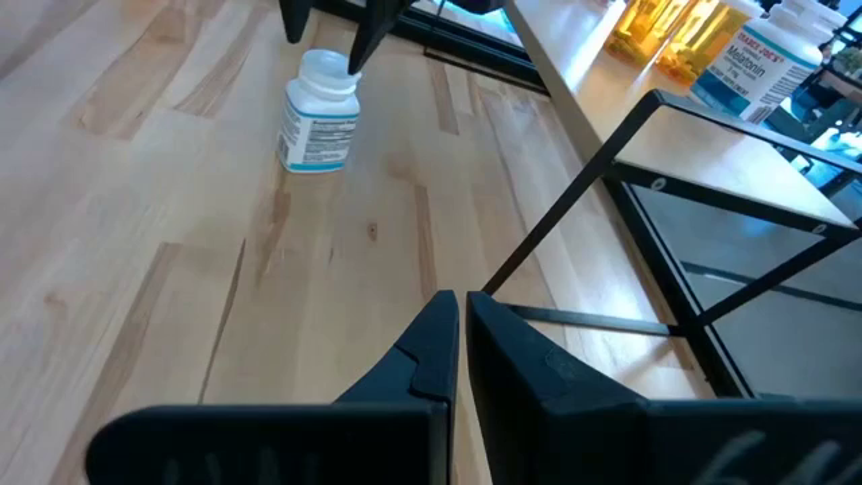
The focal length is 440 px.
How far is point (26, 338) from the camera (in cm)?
20.0
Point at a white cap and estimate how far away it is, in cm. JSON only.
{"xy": [325, 74], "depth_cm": 28.8}
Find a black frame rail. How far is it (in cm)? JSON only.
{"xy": [609, 169], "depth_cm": 20.9}
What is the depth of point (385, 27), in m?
0.261
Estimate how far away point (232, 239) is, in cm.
27.5
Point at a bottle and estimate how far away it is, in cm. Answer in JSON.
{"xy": [321, 103], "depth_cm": 30.0}
